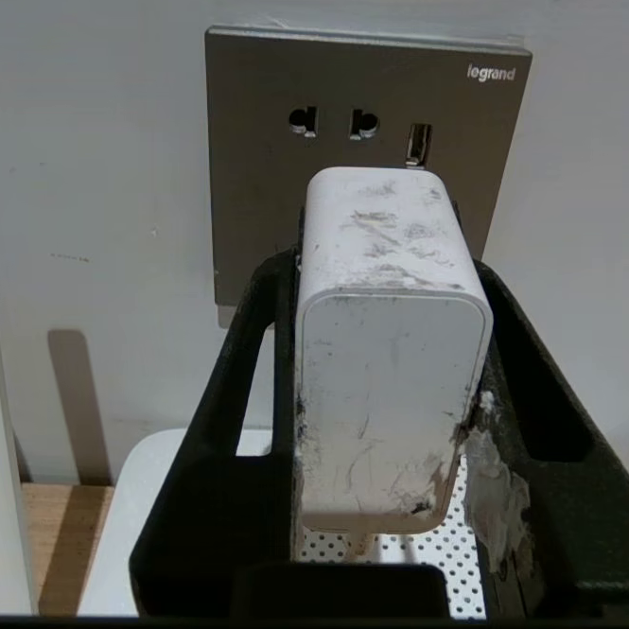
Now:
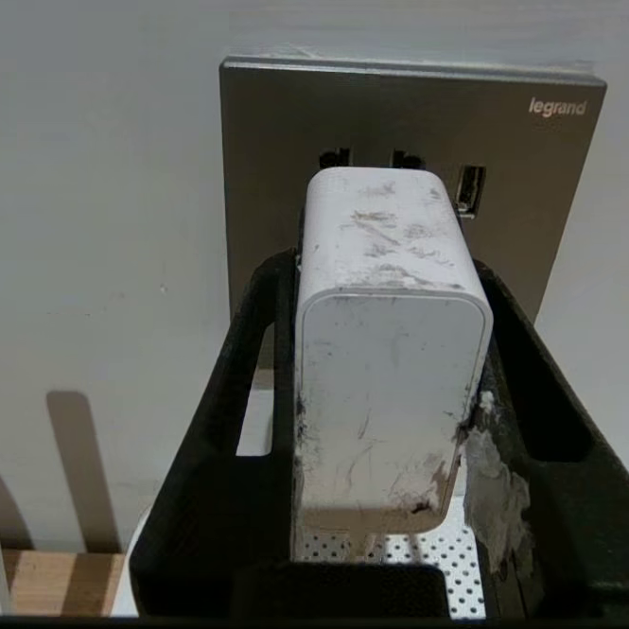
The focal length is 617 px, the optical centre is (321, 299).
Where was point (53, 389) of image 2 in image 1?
[55, 327]
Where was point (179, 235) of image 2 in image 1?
[169, 184]
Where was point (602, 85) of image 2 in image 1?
[528, 55]
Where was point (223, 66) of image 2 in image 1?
[208, 33]
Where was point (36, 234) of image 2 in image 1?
[43, 182]
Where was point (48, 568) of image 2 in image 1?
[46, 498]
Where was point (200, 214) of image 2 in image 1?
[188, 165]
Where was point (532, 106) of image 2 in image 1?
[469, 71]
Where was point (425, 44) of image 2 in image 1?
[380, 18]
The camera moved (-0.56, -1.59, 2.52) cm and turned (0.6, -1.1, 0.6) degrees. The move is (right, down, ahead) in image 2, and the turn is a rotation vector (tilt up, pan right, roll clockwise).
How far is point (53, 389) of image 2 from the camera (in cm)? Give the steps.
In image 1: (55, 327)
Lens distortion: small
Corrected for the turn = (55, 327) rotated by (-0.6, 1.1, -0.6) degrees = (69, 336)
Shift in y = 336 - 389 = -53 px
Pixels from centre = 336 - 299 = 37 px
Depth = (focal length * move down - pixels from centre * move ahead) / shift = (617 * (-1.59) - 37 * 2.52) / (-53) = (-981.03 - 93.24) / (-53) = -1074.27 / (-53) = 20.3 cm
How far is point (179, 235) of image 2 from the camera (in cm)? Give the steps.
In image 1: (169, 184)
Lens distortion: small
Corrected for the turn = (169, 184) rotated by (-0.6, 1.1, -0.6) degrees = (181, 193)
Shift in y = 193 - 235 = -42 px
Pixels from centre = 193 - 299 = -106 px
Depth = (focal length * move down - pixels from centre * move ahead) / shift = (617 * (-1.59) - (-106) * 2.52) / (-42) = (-981.03 - (-267.12)) / (-42) = -713.91 / (-42) = 17.0 cm
